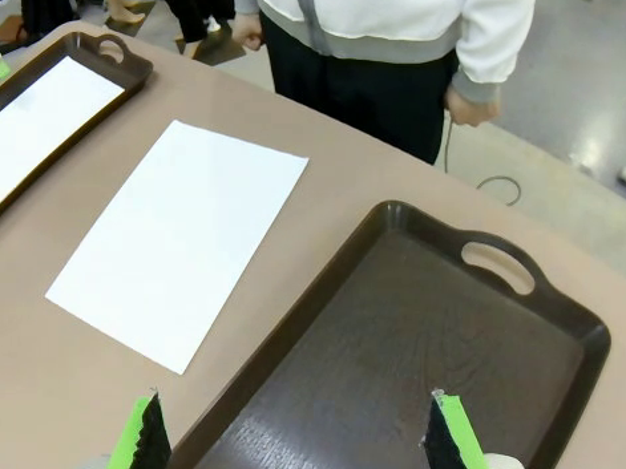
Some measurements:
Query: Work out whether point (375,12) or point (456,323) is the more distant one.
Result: Point (375,12)
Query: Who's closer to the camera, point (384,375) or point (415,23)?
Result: Point (384,375)
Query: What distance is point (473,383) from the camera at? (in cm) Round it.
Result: Approximately 41 cm
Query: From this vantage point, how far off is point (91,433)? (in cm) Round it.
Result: Approximately 41 cm
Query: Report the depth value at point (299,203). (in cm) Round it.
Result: Approximately 54 cm
